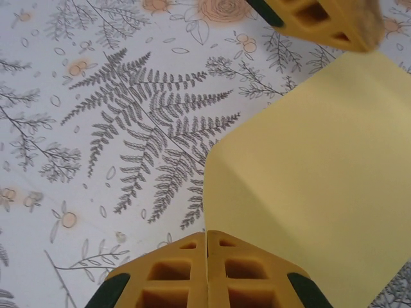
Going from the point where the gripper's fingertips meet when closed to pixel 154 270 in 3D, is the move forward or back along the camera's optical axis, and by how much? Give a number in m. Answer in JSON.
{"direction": "back", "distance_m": 0.024}

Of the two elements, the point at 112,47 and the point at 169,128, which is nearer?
the point at 169,128

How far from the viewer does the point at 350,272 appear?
11.8 centimetres

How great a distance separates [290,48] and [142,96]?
10.9cm

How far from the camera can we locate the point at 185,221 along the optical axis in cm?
13.5

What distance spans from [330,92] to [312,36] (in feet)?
0.210

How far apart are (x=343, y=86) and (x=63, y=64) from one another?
0.630ft

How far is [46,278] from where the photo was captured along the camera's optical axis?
0.419ft

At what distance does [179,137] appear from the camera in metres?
0.155

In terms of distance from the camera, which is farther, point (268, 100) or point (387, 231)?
point (268, 100)

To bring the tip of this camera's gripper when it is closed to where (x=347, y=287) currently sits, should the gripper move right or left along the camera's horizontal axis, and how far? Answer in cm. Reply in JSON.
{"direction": "right", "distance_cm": 6.5}

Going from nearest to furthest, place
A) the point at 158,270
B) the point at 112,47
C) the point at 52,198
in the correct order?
the point at 158,270, the point at 52,198, the point at 112,47

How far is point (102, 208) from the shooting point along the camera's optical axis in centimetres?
14.0

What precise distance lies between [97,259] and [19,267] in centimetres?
4.1

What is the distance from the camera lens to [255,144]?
14.6 cm

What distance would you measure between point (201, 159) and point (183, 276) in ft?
0.268

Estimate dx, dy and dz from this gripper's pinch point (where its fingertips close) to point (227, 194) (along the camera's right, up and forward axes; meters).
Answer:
(0.011, 0.013, 0.042)

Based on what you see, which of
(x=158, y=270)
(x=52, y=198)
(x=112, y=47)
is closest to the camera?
(x=158, y=270)

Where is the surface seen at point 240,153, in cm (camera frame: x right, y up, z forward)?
(2.0, 0.0, 14.4)

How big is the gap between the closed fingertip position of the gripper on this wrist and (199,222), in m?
0.041

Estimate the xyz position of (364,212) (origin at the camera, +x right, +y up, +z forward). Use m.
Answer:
(0.080, -0.030, 0.126)

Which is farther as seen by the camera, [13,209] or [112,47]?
[112,47]

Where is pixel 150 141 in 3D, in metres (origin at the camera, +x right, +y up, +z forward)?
(-0.034, 0.007, 0.155)

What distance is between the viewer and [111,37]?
0.191 meters

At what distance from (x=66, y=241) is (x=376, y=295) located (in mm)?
156

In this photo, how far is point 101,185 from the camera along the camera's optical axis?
0.145 meters

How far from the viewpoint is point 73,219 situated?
0.139 m
